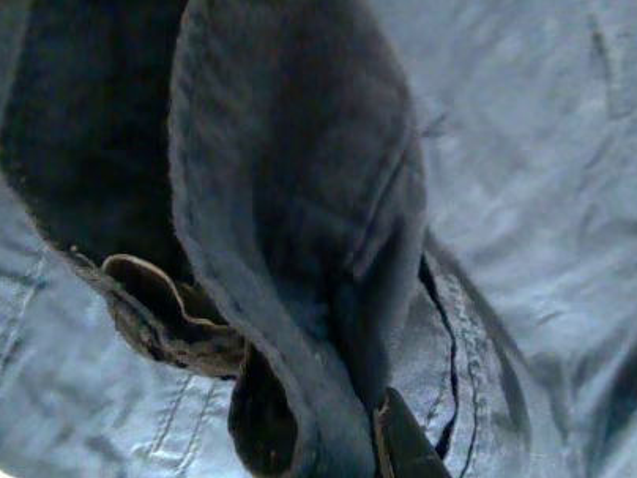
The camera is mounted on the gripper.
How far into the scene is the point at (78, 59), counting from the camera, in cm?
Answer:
It's roughly 14.7 cm from the lens.
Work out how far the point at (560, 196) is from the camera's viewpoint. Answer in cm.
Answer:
It's about 23.4 cm away.
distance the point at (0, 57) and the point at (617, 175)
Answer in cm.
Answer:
Approximately 26.1 cm.
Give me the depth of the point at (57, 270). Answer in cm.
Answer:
15.8 cm or so.
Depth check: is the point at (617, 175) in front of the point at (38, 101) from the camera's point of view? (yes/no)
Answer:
no
